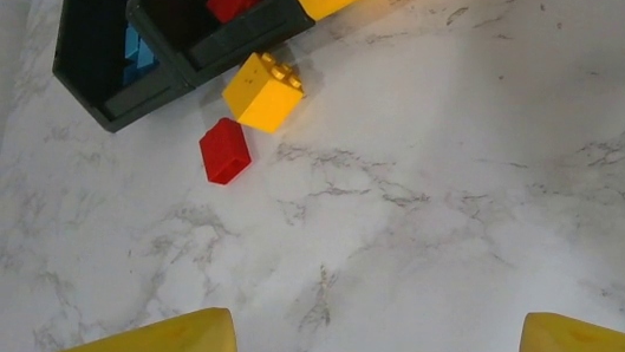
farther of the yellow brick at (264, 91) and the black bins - The black bins
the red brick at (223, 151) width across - 36 mm
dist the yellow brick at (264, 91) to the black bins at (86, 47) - 218 mm
